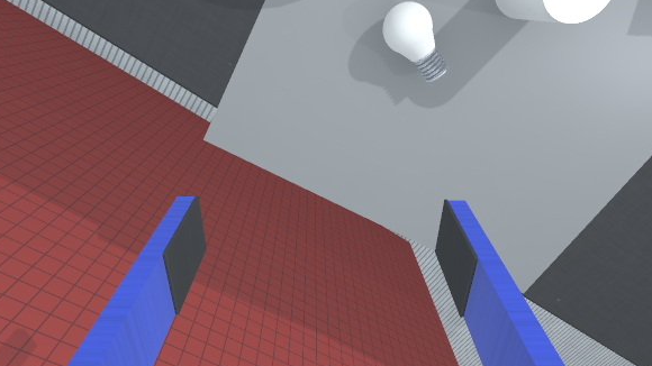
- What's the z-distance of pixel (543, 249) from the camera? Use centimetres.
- It's about 34.7 cm away.
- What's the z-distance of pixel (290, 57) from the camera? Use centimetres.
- It's about 27.7 cm away.
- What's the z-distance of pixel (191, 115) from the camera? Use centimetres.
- It's about 111.8 cm away.
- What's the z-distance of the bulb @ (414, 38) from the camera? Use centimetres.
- It's about 24.6 cm away.
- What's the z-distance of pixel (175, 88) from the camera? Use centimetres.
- It's about 111.1 cm away.
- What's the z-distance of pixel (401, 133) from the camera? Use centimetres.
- It's about 30.1 cm away.
